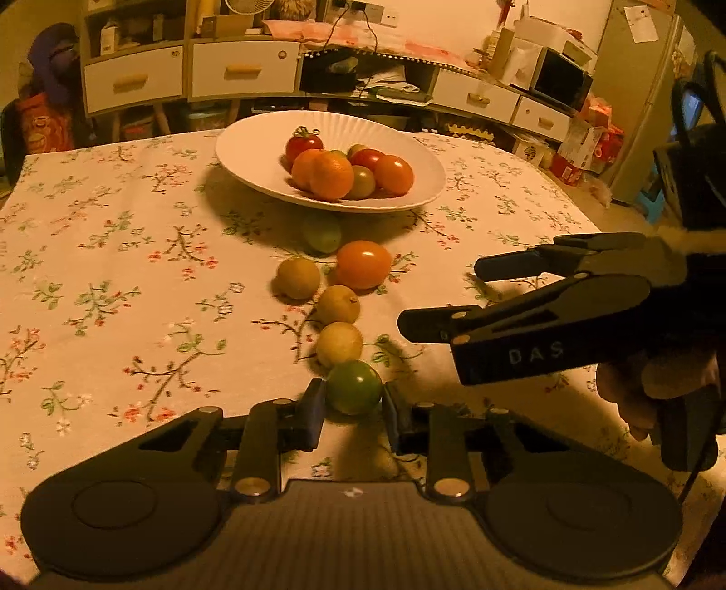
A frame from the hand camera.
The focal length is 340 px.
### Where in the image can you see the white plate?
column 245, row 150

### which one is more distant the orange tomato at column 363, row 264 or point column 132, row 69
Use a full sentence.
Checking the orange tomato at column 363, row 264 against point column 132, row 69, the farther from the camera turns out to be point column 132, row 69.

### Point to a small green tomato, then give the depth in mm.
column 354, row 391, 151 mm

### I'm trying to figure out if the pale green fruit at column 321, row 233 or point column 591, row 247 is closer to the camera. Which? Use a full sentence.
Measured from the camera, the closer of the pale green fruit at column 321, row 233 and point column 591, row 247 is point column 591, row 247.

